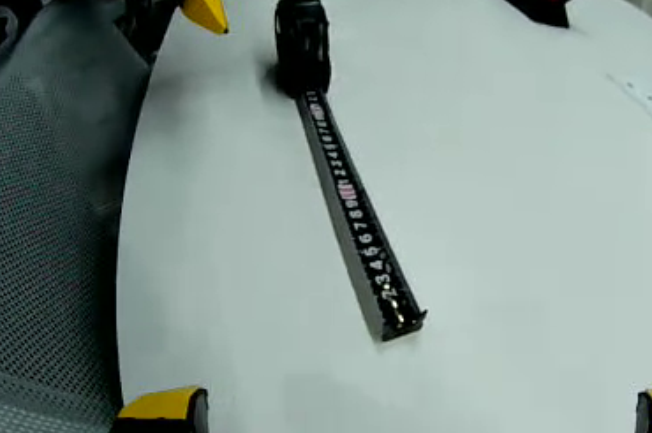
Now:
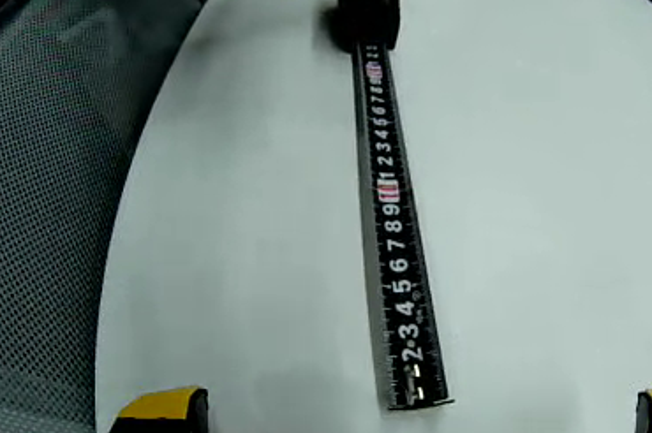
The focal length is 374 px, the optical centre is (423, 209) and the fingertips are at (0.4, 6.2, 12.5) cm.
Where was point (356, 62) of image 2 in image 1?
[302, 106]
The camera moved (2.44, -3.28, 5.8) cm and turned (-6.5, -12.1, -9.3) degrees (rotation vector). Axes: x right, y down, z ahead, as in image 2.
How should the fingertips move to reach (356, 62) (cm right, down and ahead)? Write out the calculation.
Same point in image 1: (302, 106)
Lens distortion: too large to triangulate
Depth ≈ 24.2 cm
Right of the camera ≈ -4.6 cm
Down from the camera ≈ -10.2 cm
Offset = (right, down, depth) - fingertips = (-4.6, -10.2, 24.2) - (0.4, 6.2, 12.5) = (-5.0, -16.4, 11.7) cm
Between the fingers? no
